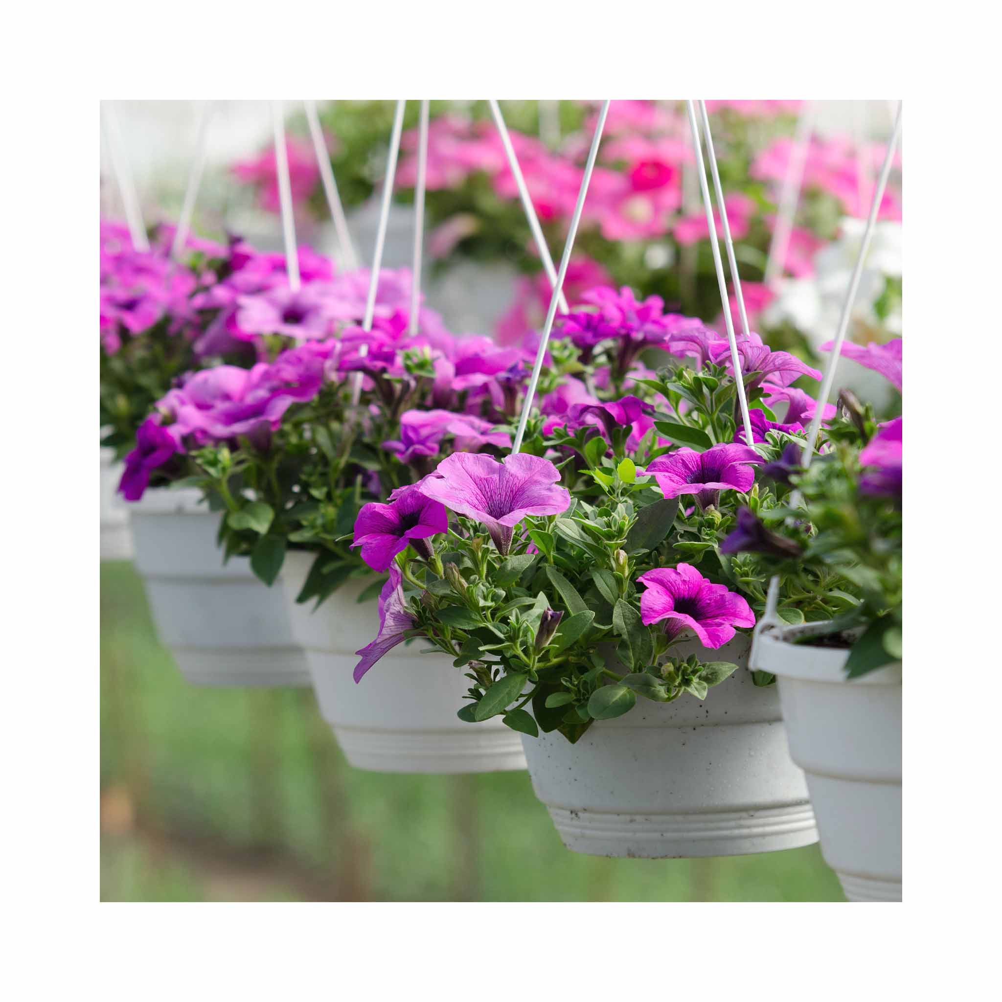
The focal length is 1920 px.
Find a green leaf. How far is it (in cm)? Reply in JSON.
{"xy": [632, 633], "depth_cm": 104.9}
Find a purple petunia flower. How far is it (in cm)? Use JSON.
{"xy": [498, 490], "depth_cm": 105.0}
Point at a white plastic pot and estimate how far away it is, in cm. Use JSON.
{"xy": [679, 775], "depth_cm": 110.8}
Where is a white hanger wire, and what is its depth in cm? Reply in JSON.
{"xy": [562, 276], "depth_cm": 115.2}
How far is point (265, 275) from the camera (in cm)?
158.9
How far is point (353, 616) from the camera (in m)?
1.314
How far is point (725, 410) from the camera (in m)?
1.153
